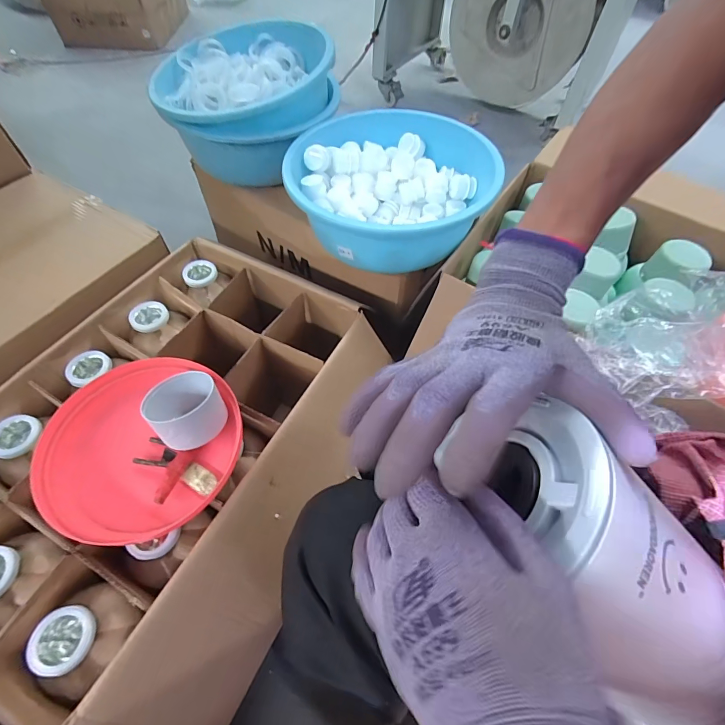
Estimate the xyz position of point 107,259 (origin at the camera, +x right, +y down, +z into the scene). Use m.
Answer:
(-0.460, -0.187, 0.690)

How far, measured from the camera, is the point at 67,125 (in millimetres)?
1420

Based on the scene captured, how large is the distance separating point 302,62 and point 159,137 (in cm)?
80.3

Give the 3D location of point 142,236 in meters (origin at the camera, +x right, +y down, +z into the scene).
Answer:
(-0.403, -0.230, 0.699)

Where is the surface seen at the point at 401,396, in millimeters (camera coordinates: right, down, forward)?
(20, 17, 190)

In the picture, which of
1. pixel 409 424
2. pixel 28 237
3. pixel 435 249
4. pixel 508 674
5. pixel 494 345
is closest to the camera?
pixel 508 674

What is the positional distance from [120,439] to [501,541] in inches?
19.29

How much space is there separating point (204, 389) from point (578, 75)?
1.872 metres

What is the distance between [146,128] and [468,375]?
1.660m

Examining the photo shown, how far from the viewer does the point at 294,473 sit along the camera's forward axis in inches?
20.12

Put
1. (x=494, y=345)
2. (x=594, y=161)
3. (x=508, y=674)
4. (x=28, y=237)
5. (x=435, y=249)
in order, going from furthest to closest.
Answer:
1. (x=28, y=237)
2. (x=435, y=249)
3. (x=594, y=161)
4. (x=494, y=345)
5. (x=508, y=674)

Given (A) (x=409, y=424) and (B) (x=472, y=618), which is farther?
(A) (x=409, y=424)

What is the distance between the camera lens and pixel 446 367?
8.02 inches

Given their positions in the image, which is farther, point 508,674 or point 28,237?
point 28,237

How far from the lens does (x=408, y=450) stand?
164 mm

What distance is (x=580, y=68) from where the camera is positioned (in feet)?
4.898

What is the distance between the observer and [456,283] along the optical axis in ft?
1.955

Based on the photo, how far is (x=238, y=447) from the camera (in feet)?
1.660

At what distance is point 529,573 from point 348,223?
50.4 cm

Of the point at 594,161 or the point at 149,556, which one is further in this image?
the point at 149,556

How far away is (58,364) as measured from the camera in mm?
582

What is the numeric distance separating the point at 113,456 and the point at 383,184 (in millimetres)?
618

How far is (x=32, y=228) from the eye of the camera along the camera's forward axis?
2.369 feet
